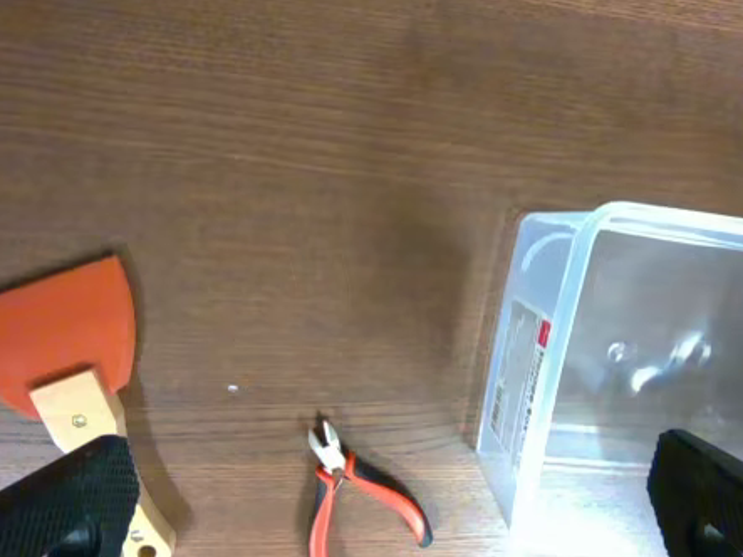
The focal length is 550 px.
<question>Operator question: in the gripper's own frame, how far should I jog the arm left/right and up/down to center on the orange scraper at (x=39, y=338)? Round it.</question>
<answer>It's 0.19 metres to the left and 0.09 metres down.</answer>
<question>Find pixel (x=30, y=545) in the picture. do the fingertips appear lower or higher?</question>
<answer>The fingertips are higher in the picture.</answer>
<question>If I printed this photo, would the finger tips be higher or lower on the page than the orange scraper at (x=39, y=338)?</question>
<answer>In the photo, the finger tips appear lower than the orange scraper at (x=39, y=338).</answer>
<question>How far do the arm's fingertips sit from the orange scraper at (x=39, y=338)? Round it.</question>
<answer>About 0.27 metres from the orange scraper at (x=39, y=338).</answer>
